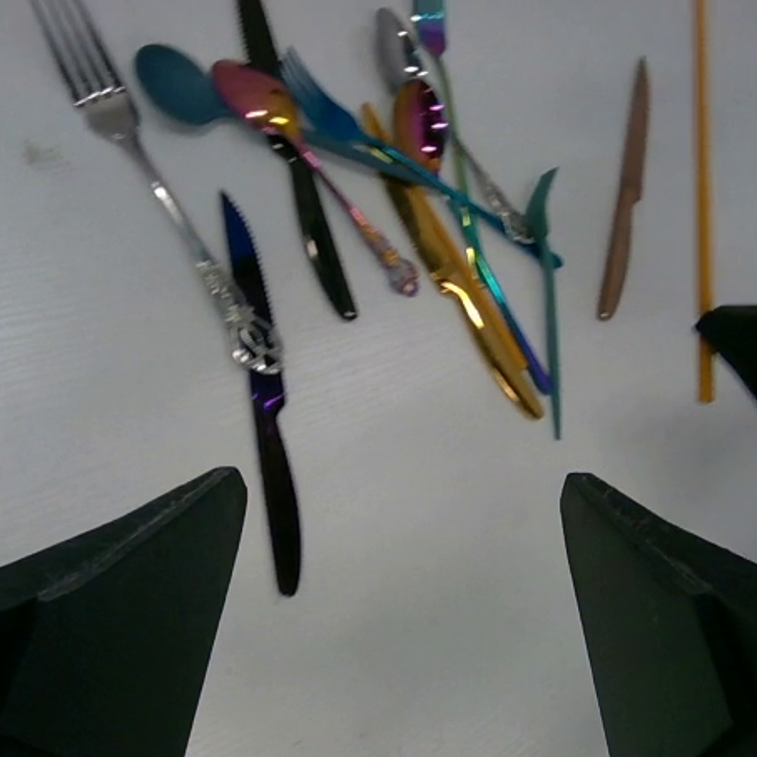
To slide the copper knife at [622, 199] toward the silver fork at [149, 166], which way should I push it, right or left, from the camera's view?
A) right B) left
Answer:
B) left
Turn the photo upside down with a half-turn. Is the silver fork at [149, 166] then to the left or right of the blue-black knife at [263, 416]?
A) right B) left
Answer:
A) right
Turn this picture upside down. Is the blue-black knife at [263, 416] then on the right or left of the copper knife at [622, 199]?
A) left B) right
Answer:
B) right
